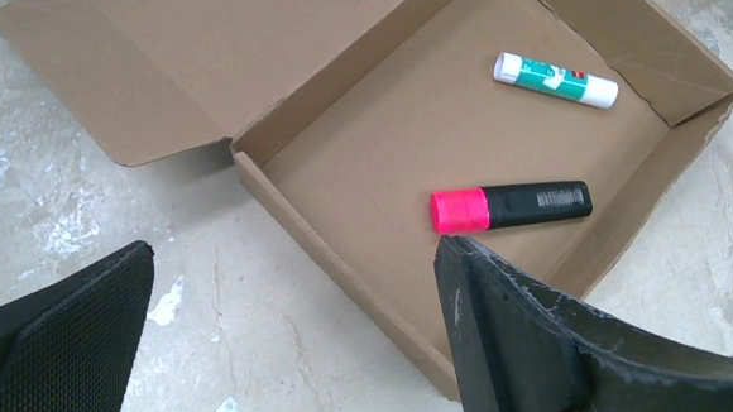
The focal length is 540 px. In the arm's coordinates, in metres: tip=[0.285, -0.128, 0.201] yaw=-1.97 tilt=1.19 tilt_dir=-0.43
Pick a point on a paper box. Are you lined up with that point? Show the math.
Paper box: pixel (284, 5)
Where the gripper would land if lowered vertically: (289, 304)
Offset right in the image ~ -0.009 m
Offset up in the image ~ 0.170 m
Image right, in the arm's axes = (cos(yaw), sin(yaw)) = (cos(-1.97), sin(-1.97)) = (-0.389, -0.921)
Image up, in the arm's axes = (-sin(yaw), cos(yaw)) = (0.921, -0.389)
Move = offset right * image right + offset up * image up = -0.009 * (-0.389, -0.921) + 0.170 * (0.921, -0.389) = (0.160, -0.058) m
Target = tip + move = (0.285, -0.128) + (0.160, -0.058) = (0.445, -0.186) m
Length of the move = sqrt(0.160**2 + (-0.058)**2) = 0.170 m
Lined up (within 0.02 m)? 0.170 >= 0.02, so no
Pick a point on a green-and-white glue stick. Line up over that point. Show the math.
Green-and-white glue stick: pixel (526, 72)
Where the gripper would land if lowered vertically: (289, 304)
Offset right in the image ~ 0.155 m
Offset up in the image ~ 0.151 m
Image right, in the arm's axes = (cos(yaw), sin(yaw)) = (cos(-1.97), sin(-1.97)) = (-0.389, -0.921)
Image up, in the arm's axes = (-sin(yaw), cos(yaw)) = (0.921, -0.389)
Move = offset right * image right + offset up * image up = 0.155 * (-0.389, -0.921) + 0.151 * (0.921, -0.389) = (0.079, -0.201) m
Target = tip + move = (0.285, -0.128) + (0.079, -0.201) = (0.364, -0.329) m
Length of the move = sqrt(0.079**2 + (-0.201)**2) = 0.216 m
Lined up before the move (within 0.02 m)? 0.216 >= 0.02, so no
